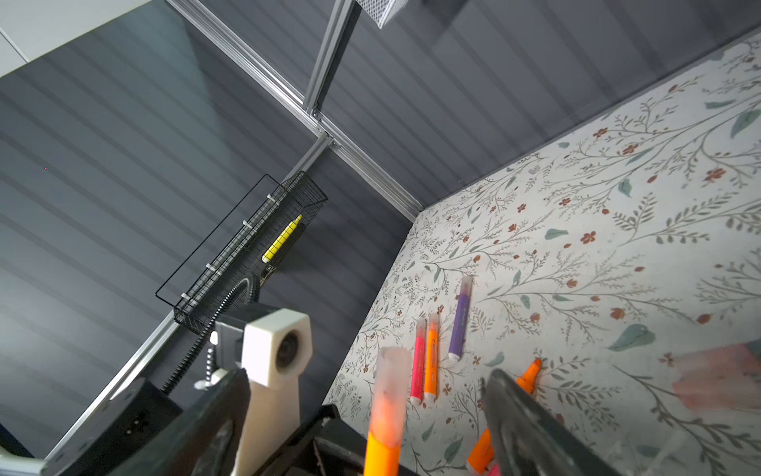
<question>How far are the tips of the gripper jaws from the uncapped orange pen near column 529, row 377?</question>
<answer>247 millimeters.</answer>
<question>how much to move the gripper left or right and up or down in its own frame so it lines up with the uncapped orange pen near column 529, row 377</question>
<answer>Right 159 millimeters, down 149 millimeters.</answer>
